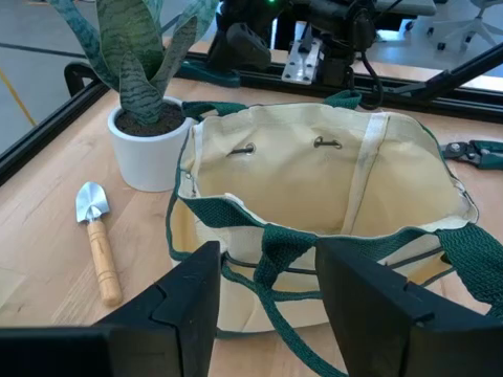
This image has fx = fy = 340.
Is the gardening bag located at <316, 209> positioned less than 80 millimeters from the arm's fingertips? (Y/N)
N
